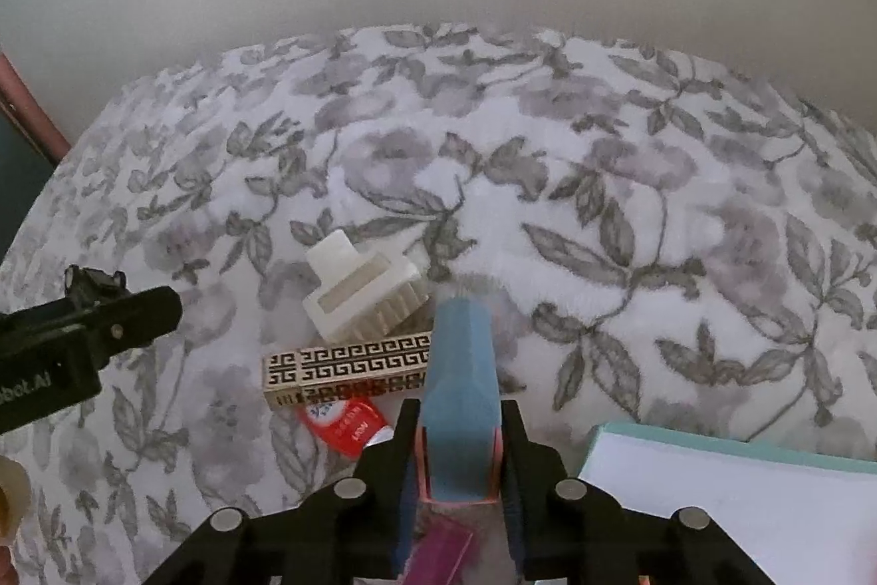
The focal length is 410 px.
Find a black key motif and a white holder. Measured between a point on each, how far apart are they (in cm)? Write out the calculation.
Black key motif: pixel (348, 371), depth: about 16.0 cm
White holder: pixel (368, 294), depth: about 17.5 cm
Gap in the image plane: about 3.2 cm
Depth gap = 17.5 - 16.0 = 1.5 cm
Distance = sqrt(gap in the image plane^2 + depth gap^2) = sqrt(3.2^2 + 1.5^2) = 3.5 cm
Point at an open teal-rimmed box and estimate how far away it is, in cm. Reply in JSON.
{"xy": [780, 464], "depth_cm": 12.6}
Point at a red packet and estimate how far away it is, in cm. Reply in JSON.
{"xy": [348, 427], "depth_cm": 16.0}
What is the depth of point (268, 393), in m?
0.149
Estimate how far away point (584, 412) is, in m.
0.166
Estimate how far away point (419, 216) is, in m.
0.220
